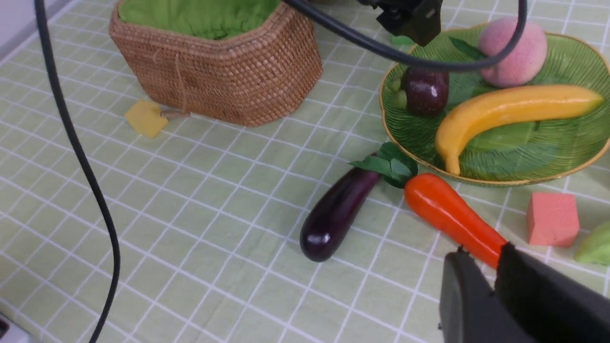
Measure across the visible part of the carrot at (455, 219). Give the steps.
True size ~ 3.6 cm
Edges: (445, 234), (467, 204)
Size in pixels = sqrt((467 - 445)**2 + (234 - 204)**2) = 37 px
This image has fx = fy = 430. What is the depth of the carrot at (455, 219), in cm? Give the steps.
Distance = focal length * true size / size in pixels = 430 * 3.6 / 37 = 41.8 cm
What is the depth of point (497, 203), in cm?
44.3
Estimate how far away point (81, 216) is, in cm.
55.8
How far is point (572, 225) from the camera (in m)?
0.377
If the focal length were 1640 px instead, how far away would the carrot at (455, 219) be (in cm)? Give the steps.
Distance = focal length * true size / size in pixels = 1640 * 3.6 / 37 = 159.6 cm
